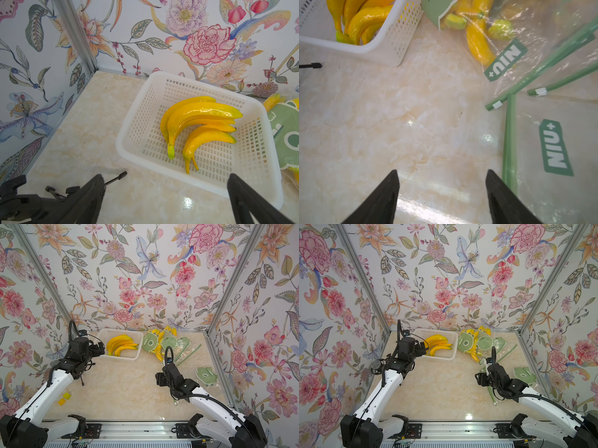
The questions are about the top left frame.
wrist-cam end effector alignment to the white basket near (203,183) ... right by 7cm and down by 14cm
